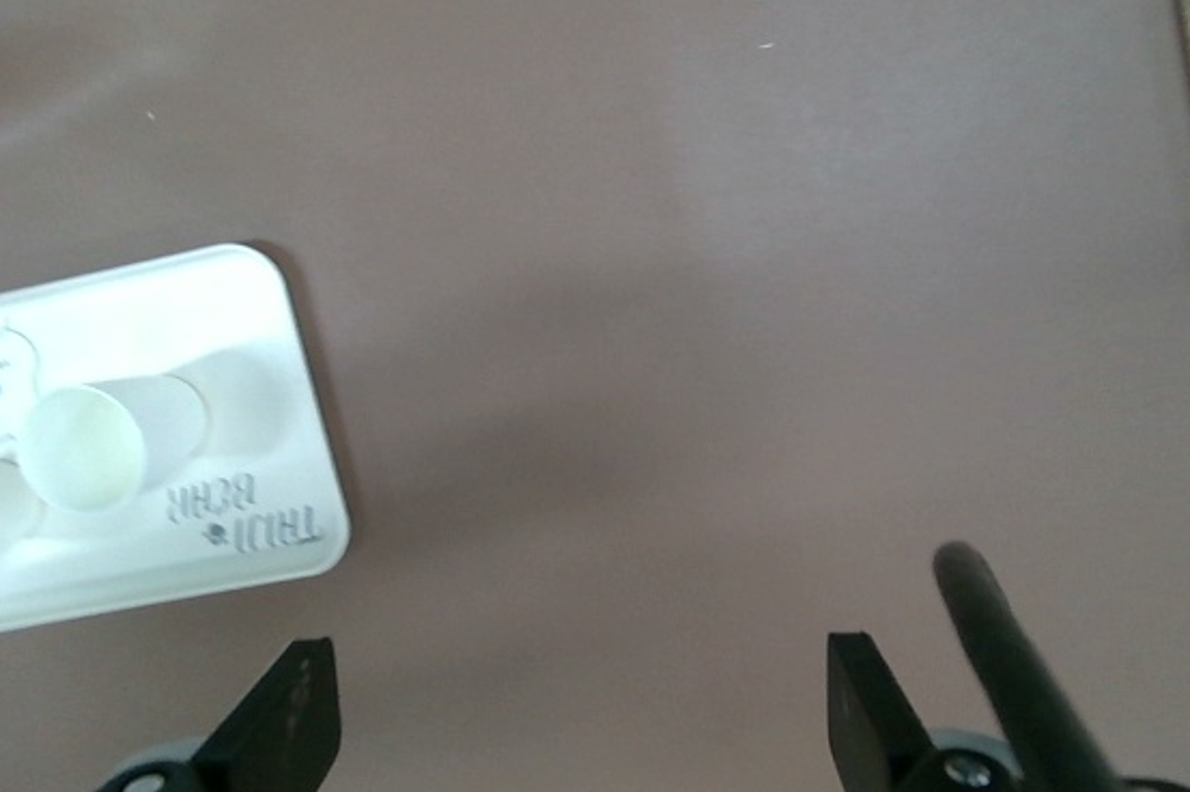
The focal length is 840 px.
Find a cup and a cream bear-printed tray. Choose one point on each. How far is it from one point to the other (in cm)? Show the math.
Cup: at (97, 442), depth ≈ 50.4 cm
Cream bear-printed tray: at (250, 513), depth ≈ 55.0 cm
Gap across the image ≈ 9.0 cm
Depth gap = 55.0 − 50.4 = 4.6 cm
Straight-line distance = √(gap across the image² + depth gap²) = √(9.0² + 4.6²) = 10.1 cm
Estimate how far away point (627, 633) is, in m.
0.55
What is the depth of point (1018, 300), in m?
0.49
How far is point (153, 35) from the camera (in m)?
0.51
